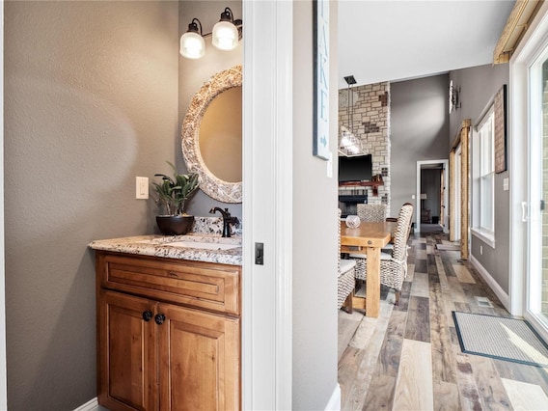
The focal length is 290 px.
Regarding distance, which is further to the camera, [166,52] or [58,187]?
[166,52]

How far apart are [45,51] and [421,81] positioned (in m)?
9.63

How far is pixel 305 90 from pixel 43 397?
1661 mm

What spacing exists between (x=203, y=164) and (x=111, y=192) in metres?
0.51

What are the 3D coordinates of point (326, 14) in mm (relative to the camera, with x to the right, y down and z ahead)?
(225, -813, 1226)

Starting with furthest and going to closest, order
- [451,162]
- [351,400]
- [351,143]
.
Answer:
[451,162] → [351,143] → [351,400]

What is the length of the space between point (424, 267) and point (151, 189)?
4.26 m

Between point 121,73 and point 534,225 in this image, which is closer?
point 121,73

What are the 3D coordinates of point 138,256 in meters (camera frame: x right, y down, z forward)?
(-0.59, 0.22, 1.26)

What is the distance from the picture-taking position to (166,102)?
1786 mm

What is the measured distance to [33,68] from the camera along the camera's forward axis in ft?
3.96

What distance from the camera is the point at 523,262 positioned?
2452 mm

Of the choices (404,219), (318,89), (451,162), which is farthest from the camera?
(451,162)

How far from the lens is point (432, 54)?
297cm

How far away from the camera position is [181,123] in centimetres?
184

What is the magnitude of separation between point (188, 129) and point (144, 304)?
3.40ft

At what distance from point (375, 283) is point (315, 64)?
6.92 ft

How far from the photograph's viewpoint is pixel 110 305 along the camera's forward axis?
1.36m

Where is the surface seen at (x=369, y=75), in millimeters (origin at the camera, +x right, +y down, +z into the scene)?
(1165, -1588, 3509)

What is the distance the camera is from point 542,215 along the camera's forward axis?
2.26 m

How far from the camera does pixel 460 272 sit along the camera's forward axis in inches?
163

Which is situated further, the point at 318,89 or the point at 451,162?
the point at 451,162

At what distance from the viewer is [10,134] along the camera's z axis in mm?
1132
